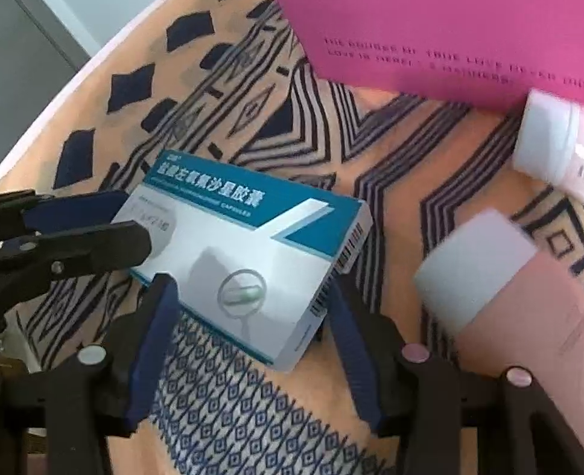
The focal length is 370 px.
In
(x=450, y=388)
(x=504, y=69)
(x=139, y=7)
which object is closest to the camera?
(x=450, y=388)

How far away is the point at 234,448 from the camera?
4.76 inches

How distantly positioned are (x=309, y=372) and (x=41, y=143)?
34.8 centimetres

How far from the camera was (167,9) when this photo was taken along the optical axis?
0.36 meters

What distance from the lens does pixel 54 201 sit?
6.26 inches

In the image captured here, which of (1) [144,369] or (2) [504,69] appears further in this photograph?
(2) [504,69]

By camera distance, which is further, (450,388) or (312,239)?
(312,239)

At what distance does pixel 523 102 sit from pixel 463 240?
0.08 m

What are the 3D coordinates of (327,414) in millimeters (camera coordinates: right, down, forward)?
(14, 61, 118)

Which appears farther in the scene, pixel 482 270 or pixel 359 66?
pixel 359 66

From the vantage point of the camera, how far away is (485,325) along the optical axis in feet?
0.29

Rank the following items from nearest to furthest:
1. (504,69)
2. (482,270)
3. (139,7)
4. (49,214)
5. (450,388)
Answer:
(450,388), (482,270), (504,69), (49,214), (139,7)

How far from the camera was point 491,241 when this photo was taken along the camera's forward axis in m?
0.10

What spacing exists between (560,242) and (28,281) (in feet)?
0.63

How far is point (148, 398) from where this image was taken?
77mm

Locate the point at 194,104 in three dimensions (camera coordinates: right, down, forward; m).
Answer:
(-0.065, -0.089, 0.233)

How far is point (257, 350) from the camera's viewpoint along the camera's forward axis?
0.12 m

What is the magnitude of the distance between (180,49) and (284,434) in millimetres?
303

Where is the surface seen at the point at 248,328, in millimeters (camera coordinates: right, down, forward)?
(-14, 30, 119)

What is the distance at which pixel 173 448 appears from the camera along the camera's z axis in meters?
0.12

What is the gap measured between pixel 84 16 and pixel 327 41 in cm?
125.5

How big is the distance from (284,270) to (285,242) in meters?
0.01

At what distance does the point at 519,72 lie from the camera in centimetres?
11.8
